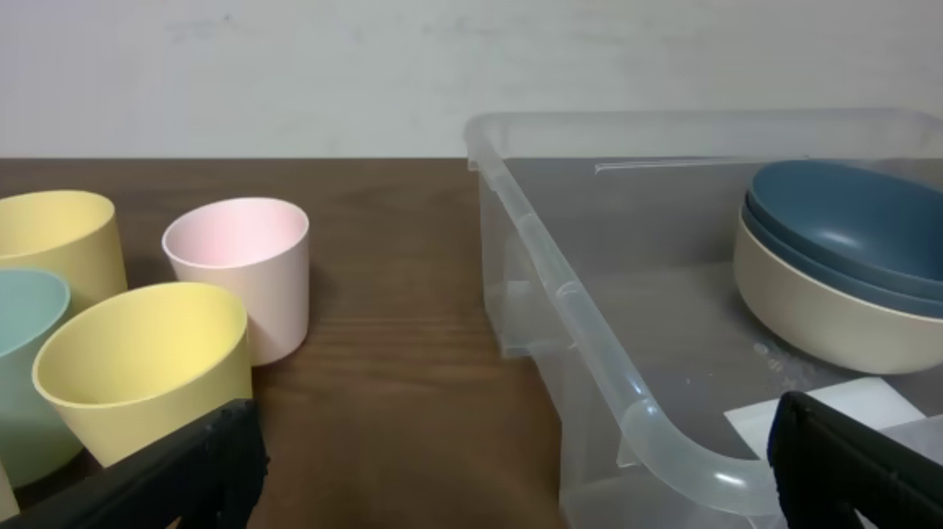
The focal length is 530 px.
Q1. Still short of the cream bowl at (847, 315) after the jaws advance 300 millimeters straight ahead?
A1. no

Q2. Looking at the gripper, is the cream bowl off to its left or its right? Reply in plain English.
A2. My answer: right.

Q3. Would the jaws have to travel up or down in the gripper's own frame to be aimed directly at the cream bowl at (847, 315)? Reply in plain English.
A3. Go down.

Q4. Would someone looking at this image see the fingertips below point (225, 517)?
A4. No.

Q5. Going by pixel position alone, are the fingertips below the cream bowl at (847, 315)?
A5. Yes.

